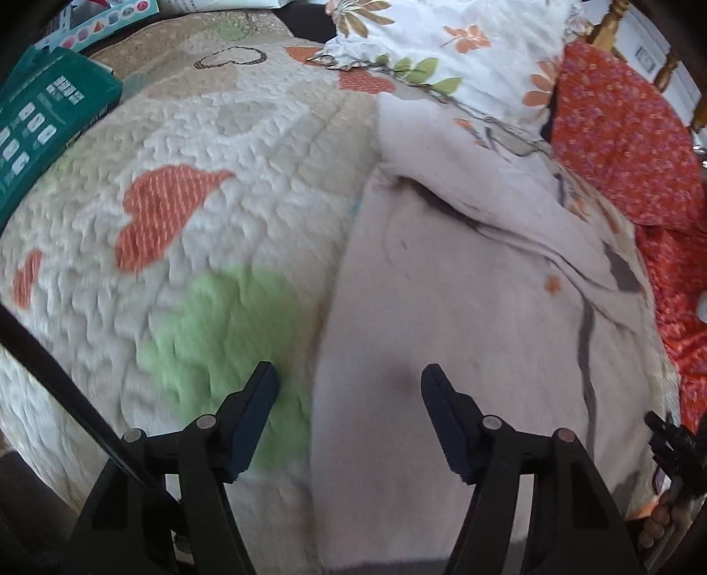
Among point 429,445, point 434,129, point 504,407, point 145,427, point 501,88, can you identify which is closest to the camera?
point 145,427

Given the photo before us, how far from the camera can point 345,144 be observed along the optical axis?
0.214 m

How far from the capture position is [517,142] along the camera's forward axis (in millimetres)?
331

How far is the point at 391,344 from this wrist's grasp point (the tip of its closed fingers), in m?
0.024

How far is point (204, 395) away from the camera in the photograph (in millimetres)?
101

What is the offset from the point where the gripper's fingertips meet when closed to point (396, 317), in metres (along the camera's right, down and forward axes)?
(0.025, -0.023, 0.013)

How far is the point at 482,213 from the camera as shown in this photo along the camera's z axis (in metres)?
0.184

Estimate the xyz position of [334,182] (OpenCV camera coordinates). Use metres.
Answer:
(-0.011, -0.083, 0.187)

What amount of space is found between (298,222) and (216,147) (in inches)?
3.97

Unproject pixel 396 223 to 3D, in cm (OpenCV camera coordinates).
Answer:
(3.2, -4.9, 17.8)

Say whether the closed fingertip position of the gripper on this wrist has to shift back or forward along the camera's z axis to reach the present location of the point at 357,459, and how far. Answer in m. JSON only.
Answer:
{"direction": "back", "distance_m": 0.024}

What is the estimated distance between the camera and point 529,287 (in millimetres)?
191

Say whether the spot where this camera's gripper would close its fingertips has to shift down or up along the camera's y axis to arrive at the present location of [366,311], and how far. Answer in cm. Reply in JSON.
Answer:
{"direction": "up", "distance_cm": 2.7}

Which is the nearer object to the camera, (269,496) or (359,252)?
(269,496)

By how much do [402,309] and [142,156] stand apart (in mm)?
225

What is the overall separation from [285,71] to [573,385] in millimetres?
458

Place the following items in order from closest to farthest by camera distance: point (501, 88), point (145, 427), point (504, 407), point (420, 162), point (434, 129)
point (145, 427)
point (504, 407)
point (420, 162)
point (434, 129)
point (501, 88)

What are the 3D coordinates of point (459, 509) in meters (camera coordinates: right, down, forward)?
(0.059, 0.113, 0.103)

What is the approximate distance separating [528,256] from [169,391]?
28.1cm

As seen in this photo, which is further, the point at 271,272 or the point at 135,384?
the point at 271,272

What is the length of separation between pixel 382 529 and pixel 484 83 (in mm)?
521

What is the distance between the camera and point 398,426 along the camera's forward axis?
118mm

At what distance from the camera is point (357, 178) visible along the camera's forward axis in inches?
7.74

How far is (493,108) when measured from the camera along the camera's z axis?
31.9cm

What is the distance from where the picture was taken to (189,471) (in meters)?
0.051

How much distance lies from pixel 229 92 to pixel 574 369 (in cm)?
42.5

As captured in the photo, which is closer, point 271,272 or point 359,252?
point 271,272
